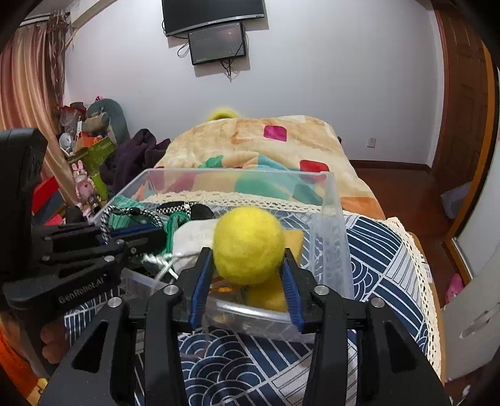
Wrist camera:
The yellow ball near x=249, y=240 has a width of 0.040 m.
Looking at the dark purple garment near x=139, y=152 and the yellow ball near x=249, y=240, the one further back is the dark purple garment.
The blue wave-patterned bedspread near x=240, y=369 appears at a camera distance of 0.113 m.
